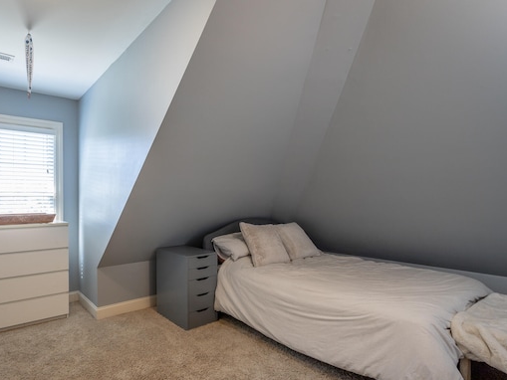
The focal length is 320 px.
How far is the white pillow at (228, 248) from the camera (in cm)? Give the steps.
Opposite edges: (215, 251), (244, 240)
Actual size ≈ 30.1 cm
Size in the image = √((244 - 215)² + (251 - 240)²) = 31 px
Depth = focal length × actual size / size in the image = 320 × 30.1 / 31 = 310.7 cm
